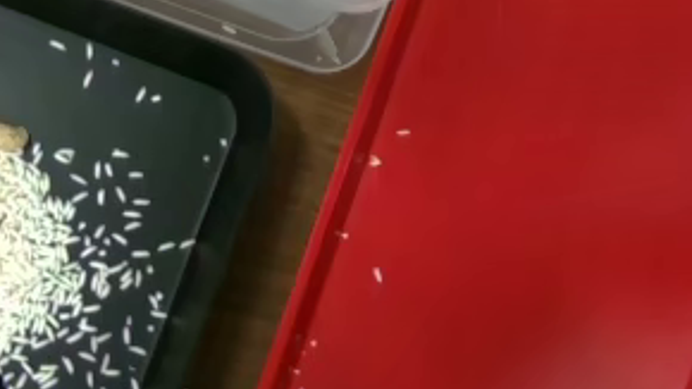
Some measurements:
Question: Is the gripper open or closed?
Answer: That can't be told, because no gripper fingers are clearly visible in the photo.

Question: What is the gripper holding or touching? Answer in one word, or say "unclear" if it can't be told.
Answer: Unclear

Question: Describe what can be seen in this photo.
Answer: A black tray on the left holds a pile of white, rice-like grains, with many more scattered around it. On the right is a large red tray with only a few grains on it, and part of a clear plastic container shows at the top. Brown wood-look surface is visible between them.

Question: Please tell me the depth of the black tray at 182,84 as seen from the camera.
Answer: 31.9 cm

